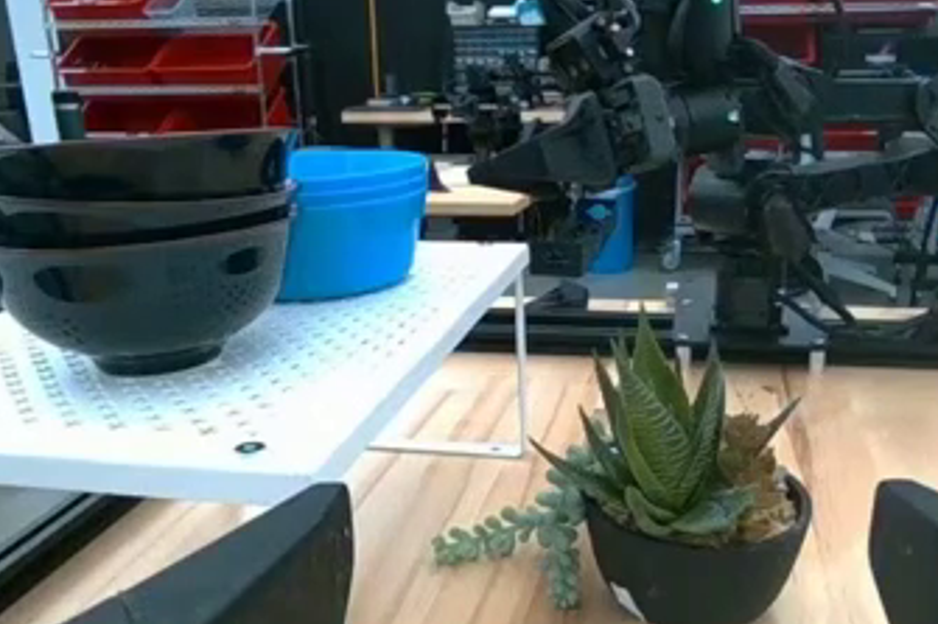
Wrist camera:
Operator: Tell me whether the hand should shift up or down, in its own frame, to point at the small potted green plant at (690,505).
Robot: down
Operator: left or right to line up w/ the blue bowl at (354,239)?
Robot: left
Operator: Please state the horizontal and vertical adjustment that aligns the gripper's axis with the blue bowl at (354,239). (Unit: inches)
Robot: left by 4.0 inches, down by 1.4 inches
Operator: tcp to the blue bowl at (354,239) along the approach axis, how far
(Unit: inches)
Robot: ~13.5 inches
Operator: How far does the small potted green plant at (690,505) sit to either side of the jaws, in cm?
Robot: right by 5.2 centimetres
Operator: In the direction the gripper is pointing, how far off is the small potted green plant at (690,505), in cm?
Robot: ~24.1 centimetres
